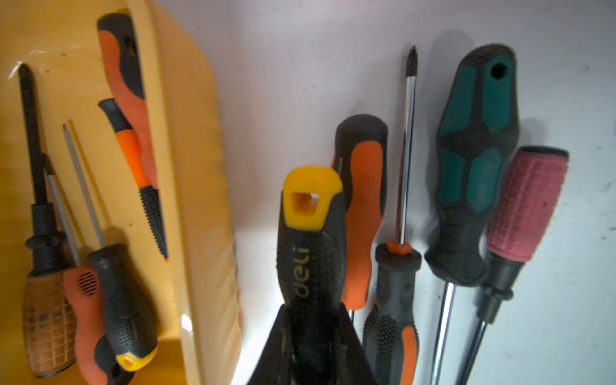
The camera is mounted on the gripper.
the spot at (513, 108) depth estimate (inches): 3.7
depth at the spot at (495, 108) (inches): 3.6
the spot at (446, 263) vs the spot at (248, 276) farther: spot at (248, 276)
